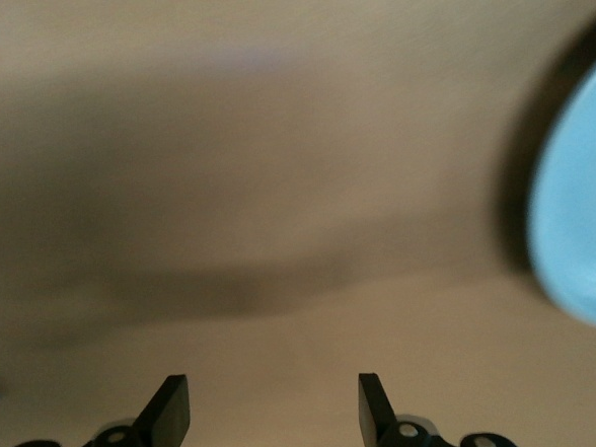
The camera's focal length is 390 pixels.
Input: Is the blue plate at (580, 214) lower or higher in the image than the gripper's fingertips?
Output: higher
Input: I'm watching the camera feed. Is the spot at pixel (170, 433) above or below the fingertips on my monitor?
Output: below
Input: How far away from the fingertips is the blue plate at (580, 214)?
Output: 7.6 in
